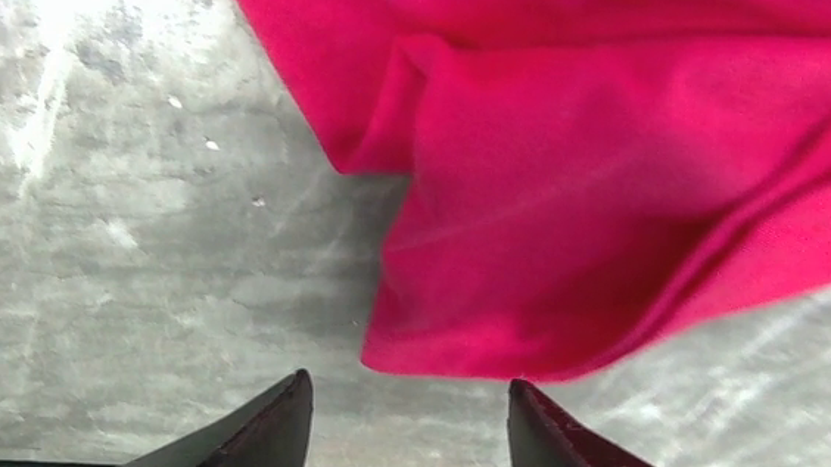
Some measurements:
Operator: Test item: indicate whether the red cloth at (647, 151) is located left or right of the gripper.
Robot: right
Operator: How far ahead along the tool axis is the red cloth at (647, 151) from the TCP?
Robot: 0.7 inches
